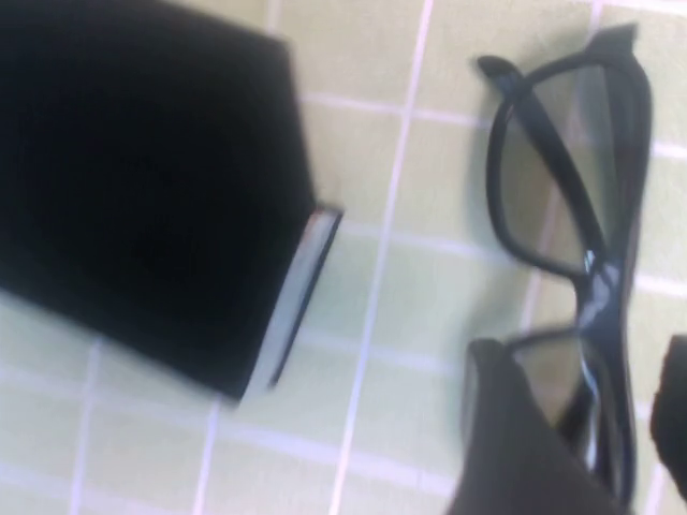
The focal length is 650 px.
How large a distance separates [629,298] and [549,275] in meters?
0.03

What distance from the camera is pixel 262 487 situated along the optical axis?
239 mm

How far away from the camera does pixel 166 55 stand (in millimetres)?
214

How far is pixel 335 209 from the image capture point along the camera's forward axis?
0.22 meters

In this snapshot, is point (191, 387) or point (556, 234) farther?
point (191, 387)

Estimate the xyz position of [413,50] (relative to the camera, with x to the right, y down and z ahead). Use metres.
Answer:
(0.024, -0.073, 0.215)

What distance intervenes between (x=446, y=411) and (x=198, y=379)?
87 millimetres

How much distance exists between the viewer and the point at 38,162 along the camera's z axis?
0.22 m

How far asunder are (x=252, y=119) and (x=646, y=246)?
5.13 inches

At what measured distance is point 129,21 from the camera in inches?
8.56

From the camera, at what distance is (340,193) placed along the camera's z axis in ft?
0.73

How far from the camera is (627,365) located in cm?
20.3

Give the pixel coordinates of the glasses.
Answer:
(581, 216)

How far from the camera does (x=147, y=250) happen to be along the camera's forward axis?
217 mm

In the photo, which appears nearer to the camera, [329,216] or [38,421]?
[329,216]

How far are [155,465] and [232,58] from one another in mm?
147

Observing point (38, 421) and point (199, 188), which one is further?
point (38, 421)

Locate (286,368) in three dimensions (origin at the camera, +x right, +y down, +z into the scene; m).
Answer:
(-0.020, 0.035, 0.234)
